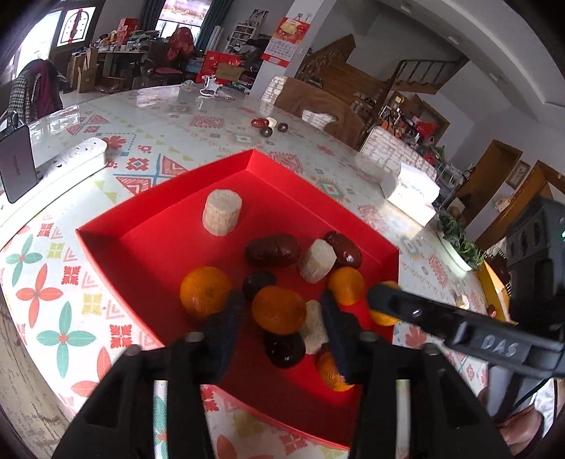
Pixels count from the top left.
* **camera range to the surface at [293, 381] (inches):** 5.0
* **the surface at [327, 56] z-depth (inches):** 111.2
* **Euclidean the surface at [268, 159]–the surface at [308, 70] (inches):** 143.2
* **the surface at [268, 159] range from camera (inches):** 10.5
* **estimated depth of the surface at [308, 70] (inches):** 108.0
